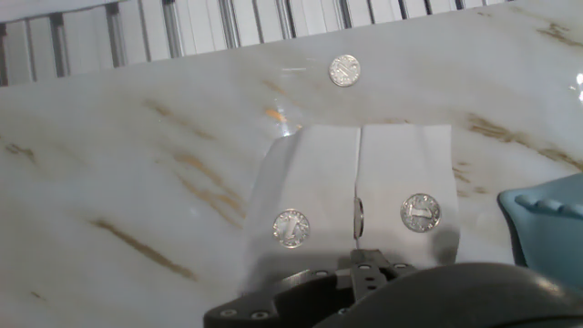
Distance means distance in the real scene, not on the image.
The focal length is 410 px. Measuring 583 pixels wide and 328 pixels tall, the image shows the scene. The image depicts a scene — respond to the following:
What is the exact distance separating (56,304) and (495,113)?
36.2 centimetres

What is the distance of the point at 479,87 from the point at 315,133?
0.488 ft

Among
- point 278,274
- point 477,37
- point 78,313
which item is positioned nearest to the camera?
point 278,274

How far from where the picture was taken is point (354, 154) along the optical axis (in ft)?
0.88

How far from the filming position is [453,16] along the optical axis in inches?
13.02

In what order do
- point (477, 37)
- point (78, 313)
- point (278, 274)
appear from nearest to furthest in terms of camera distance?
point (278, 274)
point (78, 313)
point (477, 37)

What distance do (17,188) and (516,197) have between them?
0.37 meters

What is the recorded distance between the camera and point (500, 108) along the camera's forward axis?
1.064 feet

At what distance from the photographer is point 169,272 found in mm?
308

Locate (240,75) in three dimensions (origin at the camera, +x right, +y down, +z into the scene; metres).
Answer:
(-0.045, -0.071, 0.324)

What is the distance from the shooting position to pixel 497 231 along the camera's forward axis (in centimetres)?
31.6

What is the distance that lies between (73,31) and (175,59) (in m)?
0.09

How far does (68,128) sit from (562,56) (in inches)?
15.40

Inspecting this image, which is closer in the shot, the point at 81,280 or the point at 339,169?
the point at 339,169

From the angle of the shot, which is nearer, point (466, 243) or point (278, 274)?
point (278, 274)

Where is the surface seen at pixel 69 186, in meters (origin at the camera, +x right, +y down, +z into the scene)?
(-0.173, 0.016, 0.314)

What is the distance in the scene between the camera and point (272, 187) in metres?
0.28

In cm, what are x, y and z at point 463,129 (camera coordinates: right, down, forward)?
(12.9, -2.8, 32.2)

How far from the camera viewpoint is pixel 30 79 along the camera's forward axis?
324mm

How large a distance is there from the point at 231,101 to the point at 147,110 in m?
0.07

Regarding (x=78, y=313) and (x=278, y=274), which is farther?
(x=78, y=313)

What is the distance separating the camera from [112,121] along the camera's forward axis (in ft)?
1.05

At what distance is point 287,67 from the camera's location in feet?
1.07
